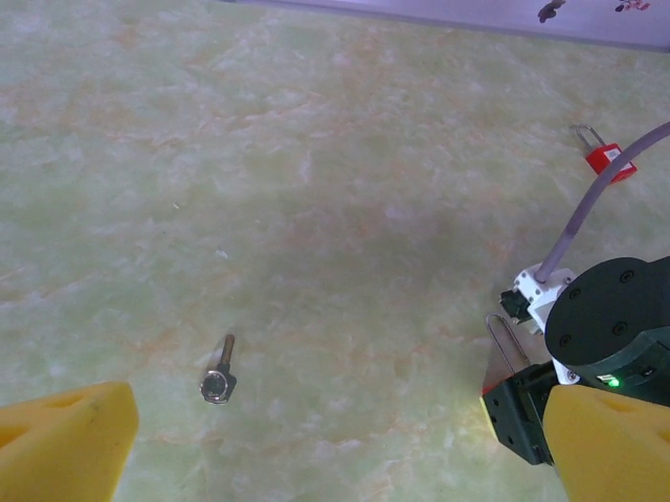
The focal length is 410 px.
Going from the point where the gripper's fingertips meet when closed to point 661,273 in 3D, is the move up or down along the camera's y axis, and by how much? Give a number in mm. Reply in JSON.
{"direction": "up", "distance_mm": 20}

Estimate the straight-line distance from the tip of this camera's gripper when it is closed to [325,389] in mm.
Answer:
246

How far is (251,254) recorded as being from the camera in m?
0.364

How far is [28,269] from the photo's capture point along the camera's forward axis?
1.038 ft

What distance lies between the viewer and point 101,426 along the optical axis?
0.267 feet

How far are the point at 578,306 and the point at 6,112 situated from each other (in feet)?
1.564

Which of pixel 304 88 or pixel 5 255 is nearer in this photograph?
pixel 5 255

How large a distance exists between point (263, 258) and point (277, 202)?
0.201 ft

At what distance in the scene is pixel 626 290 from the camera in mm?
178

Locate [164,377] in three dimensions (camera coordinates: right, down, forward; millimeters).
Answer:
(-127, 94, 305)

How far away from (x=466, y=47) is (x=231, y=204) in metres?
0.419

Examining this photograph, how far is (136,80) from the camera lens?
421 mm

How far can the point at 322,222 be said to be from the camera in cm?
39.6

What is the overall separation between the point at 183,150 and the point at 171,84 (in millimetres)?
88

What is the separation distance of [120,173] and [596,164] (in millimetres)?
547

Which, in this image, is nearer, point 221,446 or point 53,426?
point 53,426

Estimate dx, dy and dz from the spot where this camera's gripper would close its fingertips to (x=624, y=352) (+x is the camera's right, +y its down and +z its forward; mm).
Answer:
(116, 12, 70)

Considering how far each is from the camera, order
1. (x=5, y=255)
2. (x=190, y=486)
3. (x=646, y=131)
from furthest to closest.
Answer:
(x=646, y=131) > (x=5, y=255) > (x=190, y=486)

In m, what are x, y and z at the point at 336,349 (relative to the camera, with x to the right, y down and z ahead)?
(0.001, 0.083, 0.344)

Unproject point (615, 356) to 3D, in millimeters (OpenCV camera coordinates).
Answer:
(115, 43, 167)

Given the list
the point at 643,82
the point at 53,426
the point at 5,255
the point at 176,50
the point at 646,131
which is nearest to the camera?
the point at 53,426

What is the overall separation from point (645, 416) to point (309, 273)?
306mm

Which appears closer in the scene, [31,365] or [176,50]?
[31,365]

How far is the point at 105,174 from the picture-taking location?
0.366m

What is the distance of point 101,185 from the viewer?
361 millimetres

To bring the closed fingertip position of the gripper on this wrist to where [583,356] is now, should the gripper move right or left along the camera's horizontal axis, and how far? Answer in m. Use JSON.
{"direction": "right", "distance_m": 0.108}

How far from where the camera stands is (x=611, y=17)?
662 millimetres
